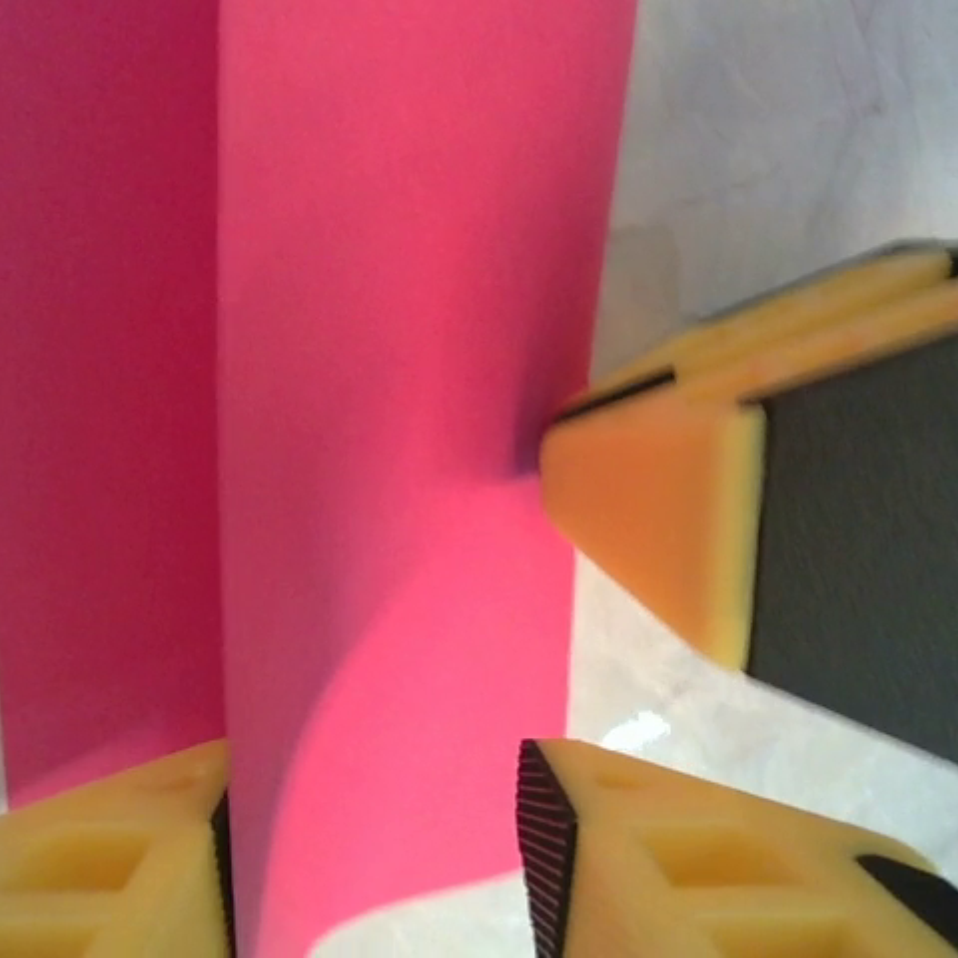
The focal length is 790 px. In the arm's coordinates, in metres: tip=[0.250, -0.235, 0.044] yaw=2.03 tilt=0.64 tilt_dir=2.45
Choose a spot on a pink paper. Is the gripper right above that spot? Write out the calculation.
Pink paper: at (82, 100)
Spot straight below the gripper: (292, 693)
Error right in the image ≈ -0.022 m
Error up in the image ≈ 0.077 m
Image right, in the arm's axes = (cos(yaw), sin(yaw)) = (cos(2.03), sin(2.03)) = (-0.443, 0.896)
Image up, in the arm's axes = (-sin(yaw), cos(yaw)) = (-0.896, -0.443)
Move = error right · image right + error up · image up = -0.022 · (-0.443, 0.896) + 0.077 · (-0.896, -0.443) = (-0.059, -0.054) m
Goal = tip + move = (0.250, -0.235) + (-0.059, -0.054) = (0.191, -0.289) m
Distance to move = √((-0.059)² + (-0.054)²) = 0.080 m
Lined up (within 0.02 m)? 0.080 ≥ 0.02, so no
